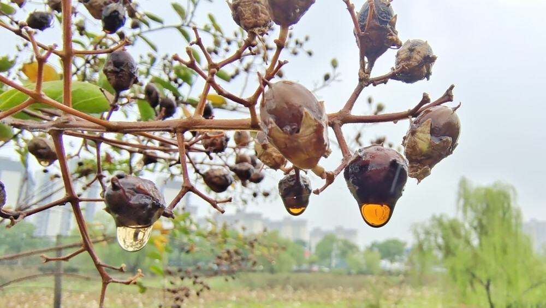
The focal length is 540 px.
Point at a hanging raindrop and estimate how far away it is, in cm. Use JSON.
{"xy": [133, 237], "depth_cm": 8.6}
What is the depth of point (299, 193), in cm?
9.5
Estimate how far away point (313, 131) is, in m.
0.071
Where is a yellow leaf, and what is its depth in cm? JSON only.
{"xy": [34, 72], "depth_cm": 14.6}
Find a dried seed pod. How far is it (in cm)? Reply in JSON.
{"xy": [295, 123], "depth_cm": 7.2}
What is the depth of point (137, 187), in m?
0.084
